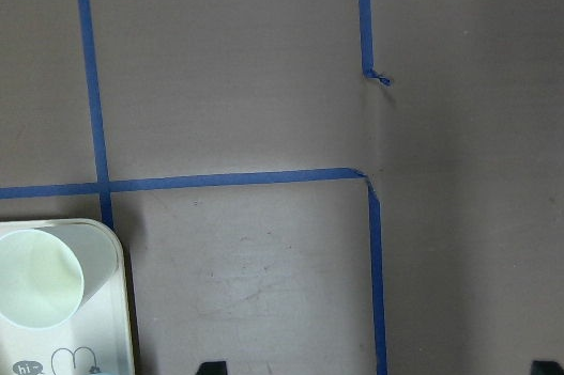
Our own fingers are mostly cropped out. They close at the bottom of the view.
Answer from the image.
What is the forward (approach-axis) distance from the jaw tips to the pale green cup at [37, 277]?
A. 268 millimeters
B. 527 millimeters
A
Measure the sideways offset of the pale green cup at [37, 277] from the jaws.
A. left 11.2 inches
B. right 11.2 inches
A
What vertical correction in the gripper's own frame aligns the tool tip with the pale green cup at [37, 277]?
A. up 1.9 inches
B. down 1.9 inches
B
